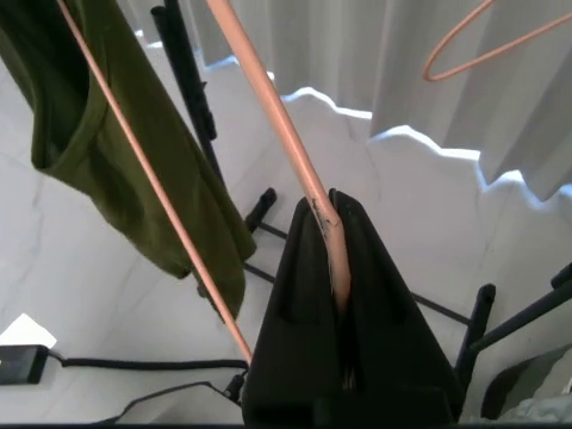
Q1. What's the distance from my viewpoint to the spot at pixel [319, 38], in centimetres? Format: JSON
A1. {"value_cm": 133.4}

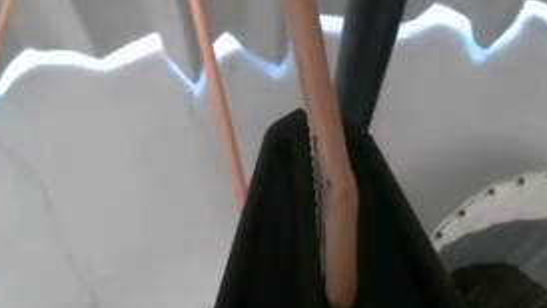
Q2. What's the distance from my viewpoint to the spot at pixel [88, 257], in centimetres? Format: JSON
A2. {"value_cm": 115.4}

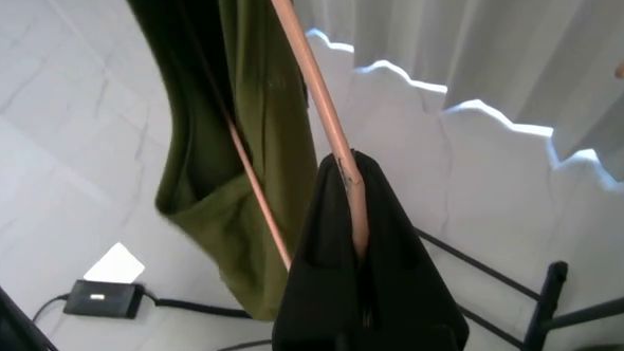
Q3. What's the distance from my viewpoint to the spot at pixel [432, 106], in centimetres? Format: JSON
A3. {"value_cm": 133.5}

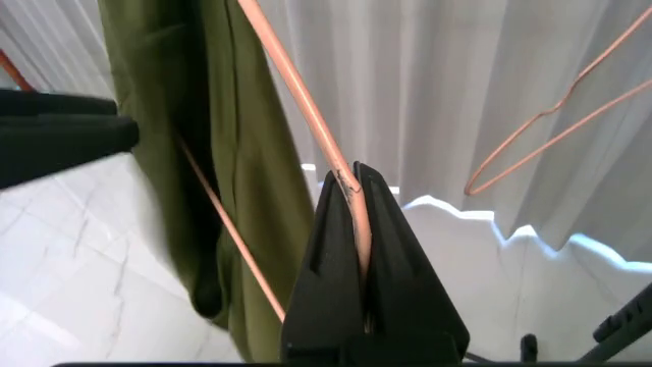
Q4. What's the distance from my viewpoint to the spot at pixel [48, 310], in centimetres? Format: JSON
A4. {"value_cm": 126.4}

